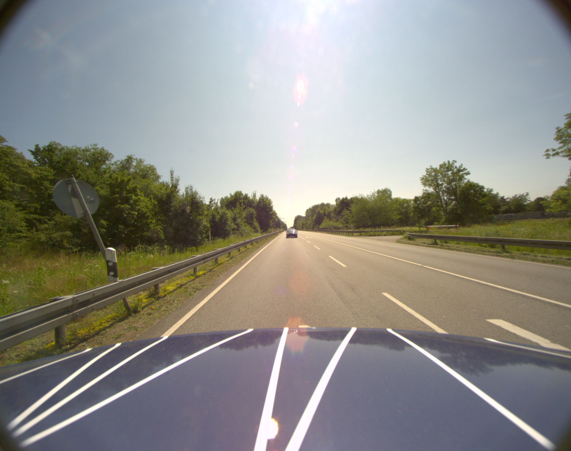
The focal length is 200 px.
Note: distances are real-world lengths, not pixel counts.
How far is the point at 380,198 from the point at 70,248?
41923 mm

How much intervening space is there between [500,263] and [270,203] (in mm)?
54694

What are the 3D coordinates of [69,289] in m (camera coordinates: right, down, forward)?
(-5.43, 1.54, 5.02)

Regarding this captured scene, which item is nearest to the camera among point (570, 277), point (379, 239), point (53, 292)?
point (53, 292)

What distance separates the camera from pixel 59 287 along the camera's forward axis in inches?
186

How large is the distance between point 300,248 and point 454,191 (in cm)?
3572

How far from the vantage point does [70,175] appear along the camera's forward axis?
21.3 metres

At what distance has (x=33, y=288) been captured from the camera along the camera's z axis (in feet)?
17.8

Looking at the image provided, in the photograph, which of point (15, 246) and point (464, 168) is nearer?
point (15, 246)

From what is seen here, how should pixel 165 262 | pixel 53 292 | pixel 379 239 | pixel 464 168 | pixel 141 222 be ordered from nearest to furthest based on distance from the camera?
pixel 53 292, pixel 165 262, pixel 141 222, pixel 379 239, pixel 464 168

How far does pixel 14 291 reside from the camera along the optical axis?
17.3ft

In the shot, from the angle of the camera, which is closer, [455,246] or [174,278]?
[174,278]

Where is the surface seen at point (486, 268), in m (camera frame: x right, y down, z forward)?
(7.24, 1.47, 7.28)

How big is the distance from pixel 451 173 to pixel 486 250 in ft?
119

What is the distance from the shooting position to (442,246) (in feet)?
42.0

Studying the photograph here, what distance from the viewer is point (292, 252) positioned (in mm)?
13055

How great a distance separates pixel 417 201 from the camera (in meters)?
50.9

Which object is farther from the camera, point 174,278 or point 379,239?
point 379,239

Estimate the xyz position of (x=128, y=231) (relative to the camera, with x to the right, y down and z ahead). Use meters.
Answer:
(-12.49, 0.34, 15.89)

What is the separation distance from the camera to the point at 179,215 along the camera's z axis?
15574 millimetres

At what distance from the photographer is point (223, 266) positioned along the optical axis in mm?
8563

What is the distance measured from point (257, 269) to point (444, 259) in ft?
28.6

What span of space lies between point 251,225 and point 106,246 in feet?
75.8
